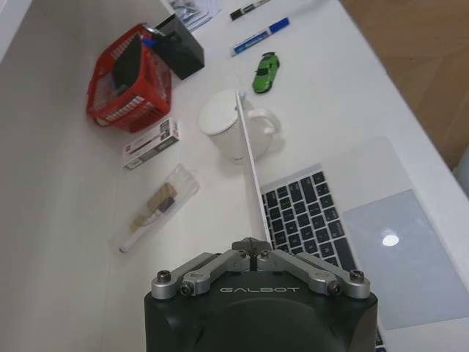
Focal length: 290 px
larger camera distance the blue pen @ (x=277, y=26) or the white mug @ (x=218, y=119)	the blue pen
